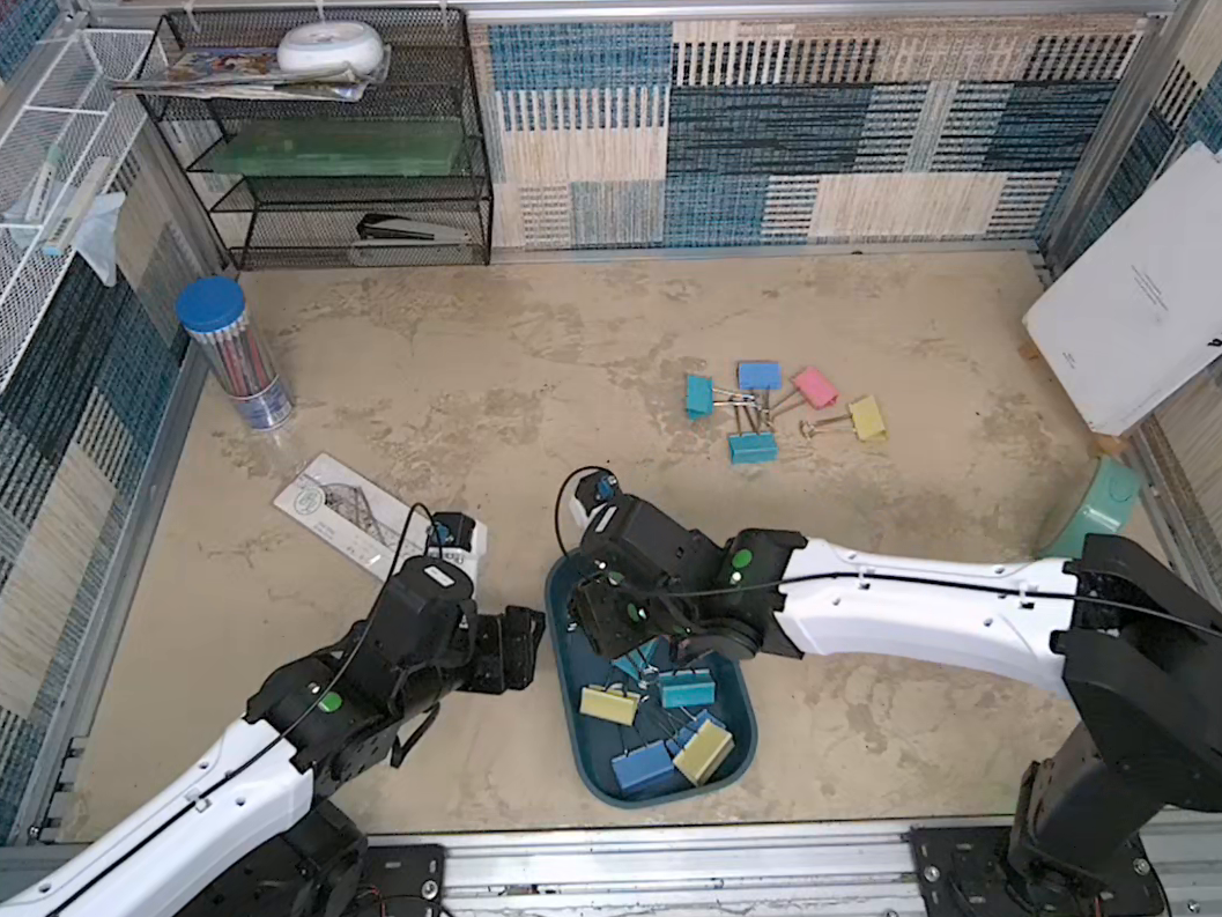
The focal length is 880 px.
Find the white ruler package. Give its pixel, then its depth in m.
(365, 518), 0.975 m
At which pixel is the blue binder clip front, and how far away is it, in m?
(641, 767), 0.803 m
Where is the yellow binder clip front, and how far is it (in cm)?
(700, 757), 78.9 cm
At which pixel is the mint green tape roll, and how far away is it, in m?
(1115, 486), 0.849 m
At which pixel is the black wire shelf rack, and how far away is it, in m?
(327, 137), 1.086 m
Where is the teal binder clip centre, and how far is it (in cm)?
(741, 450), 101.9 cm
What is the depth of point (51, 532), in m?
0.893
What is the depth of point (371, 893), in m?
0.744
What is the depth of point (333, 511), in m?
0.974
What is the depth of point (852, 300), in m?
1.188
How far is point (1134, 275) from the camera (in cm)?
93.2
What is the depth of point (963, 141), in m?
1.146
